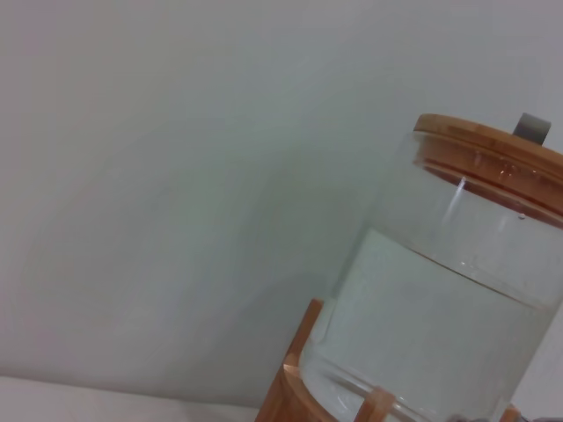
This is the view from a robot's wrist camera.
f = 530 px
- What's the depth of the wooden lid at (488, 150) in this frame?
(A) 0.329 m
(B) 0.687 m
- (A) 0.329 m
- Find the distance between point (113, 83) and the camera.
(A) 0.401 m
(B) 0.209 m
- (A) 0.401 m
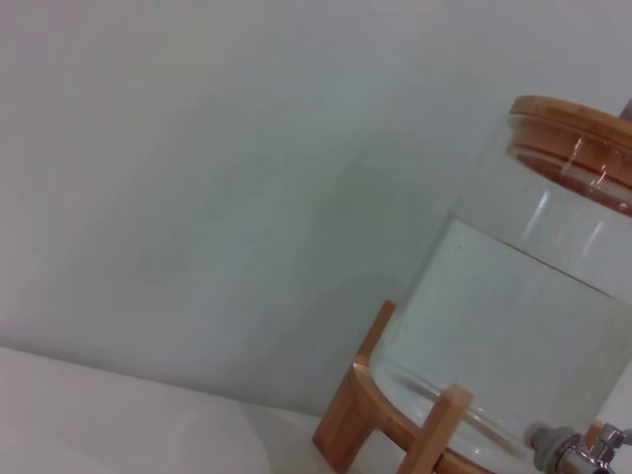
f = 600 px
- What's the depth of the faucet at (583, 457) in this frame?
(A) 0.349 m
(B) 0.180 m
- (A) 0.349 m
- Find the distance between point (490, 444) and the camera.
(A) 0.770 m
(B) 0.376 m
(C) 0.183 m
(D) 1.579 m
- (B) 0.376 m
